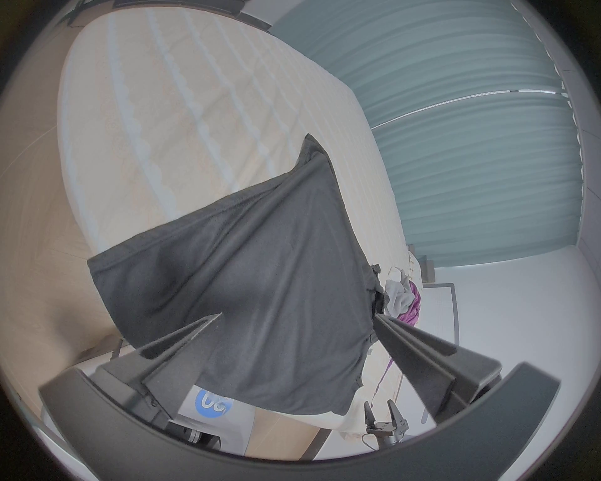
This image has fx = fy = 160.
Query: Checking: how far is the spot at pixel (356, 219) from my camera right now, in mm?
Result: 440 millimetres
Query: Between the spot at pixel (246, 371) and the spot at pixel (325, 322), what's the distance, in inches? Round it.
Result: 6 inches
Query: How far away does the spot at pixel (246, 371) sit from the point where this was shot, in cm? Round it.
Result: 15 centimetres
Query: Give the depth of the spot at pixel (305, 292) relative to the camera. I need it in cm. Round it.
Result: 25 centimetres
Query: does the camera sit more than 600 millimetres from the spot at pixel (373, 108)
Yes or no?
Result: yes
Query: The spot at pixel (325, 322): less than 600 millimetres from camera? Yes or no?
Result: yes
